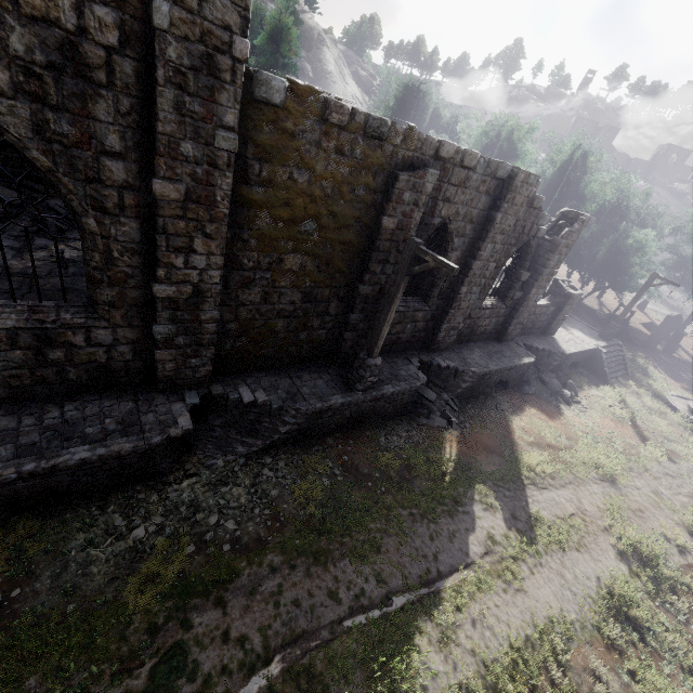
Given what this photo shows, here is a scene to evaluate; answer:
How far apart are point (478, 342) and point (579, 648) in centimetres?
1137

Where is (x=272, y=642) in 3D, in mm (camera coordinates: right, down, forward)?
(-1293, 5162, 6039)

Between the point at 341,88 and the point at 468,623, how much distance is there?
76.5m

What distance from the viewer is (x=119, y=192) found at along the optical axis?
6027mm

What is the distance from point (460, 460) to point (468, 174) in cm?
896

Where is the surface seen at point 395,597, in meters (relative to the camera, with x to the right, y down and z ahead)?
(1.04, 5.28, 7.30)

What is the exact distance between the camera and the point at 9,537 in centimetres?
609

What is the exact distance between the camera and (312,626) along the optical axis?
642 cm

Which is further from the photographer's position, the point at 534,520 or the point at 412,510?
the point at 534,520

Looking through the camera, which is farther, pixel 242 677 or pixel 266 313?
pixel 266 313

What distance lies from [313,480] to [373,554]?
2259 millimetres

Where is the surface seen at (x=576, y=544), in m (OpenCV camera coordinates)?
(6.66, 5.72, 10.03)

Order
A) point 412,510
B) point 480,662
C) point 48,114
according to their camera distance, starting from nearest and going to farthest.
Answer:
point 48,114 < point 480,662 < point 412,510

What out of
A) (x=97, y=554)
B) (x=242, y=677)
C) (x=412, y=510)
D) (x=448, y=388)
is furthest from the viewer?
(x=448, y=388)

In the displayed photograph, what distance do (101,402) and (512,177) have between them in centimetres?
1298

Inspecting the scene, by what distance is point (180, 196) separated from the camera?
6.26 metres

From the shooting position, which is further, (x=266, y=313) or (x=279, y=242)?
(x=266, y=313)

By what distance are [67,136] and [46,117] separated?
30cm

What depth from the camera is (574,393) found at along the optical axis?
18281 millimetres

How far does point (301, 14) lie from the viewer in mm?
63250

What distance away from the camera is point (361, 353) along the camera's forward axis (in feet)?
33.8

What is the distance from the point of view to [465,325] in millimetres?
15164

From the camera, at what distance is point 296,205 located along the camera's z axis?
790cm
